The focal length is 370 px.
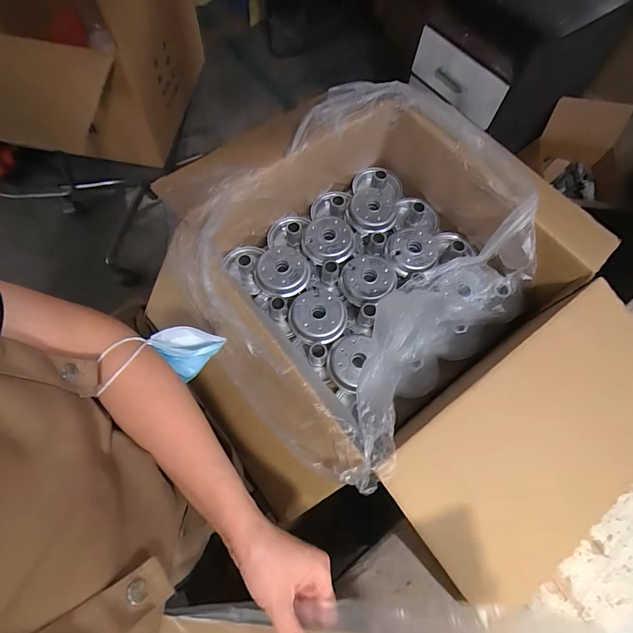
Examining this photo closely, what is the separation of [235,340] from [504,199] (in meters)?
0.443

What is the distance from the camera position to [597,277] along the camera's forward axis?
1.677 ft

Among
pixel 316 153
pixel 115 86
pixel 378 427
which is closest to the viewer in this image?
pixel 378 427

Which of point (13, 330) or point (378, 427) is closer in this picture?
point (13, 330)

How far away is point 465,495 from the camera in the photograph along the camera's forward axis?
16.62 inches

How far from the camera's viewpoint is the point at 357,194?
66.8 centimetres

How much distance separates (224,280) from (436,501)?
36.3 cm

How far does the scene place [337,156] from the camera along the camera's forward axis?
648 millimetres

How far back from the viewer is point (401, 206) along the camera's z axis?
704 mm

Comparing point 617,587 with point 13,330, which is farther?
point 617,587

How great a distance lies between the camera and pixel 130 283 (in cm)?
139.2

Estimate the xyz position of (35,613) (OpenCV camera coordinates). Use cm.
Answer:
(-15.4, 16.2, 20.3)

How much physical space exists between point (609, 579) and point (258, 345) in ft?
1.567

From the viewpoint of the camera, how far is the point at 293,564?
32.4cm

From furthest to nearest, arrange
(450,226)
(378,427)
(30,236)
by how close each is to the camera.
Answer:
(30,236), (450,226), (378,427)

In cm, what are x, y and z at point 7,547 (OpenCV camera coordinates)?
(-16.9, 12.7, 20.3)

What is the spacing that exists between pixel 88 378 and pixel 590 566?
0.563 meters

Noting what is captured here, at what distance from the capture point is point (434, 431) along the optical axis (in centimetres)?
43.4

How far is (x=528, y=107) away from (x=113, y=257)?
4.879ft

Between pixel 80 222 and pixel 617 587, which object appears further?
pixel 80 222

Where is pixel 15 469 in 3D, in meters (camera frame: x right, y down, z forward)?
(-0.182, 0.093, 0.225)

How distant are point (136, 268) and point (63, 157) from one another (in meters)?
0.491

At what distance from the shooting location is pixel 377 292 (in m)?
0.594
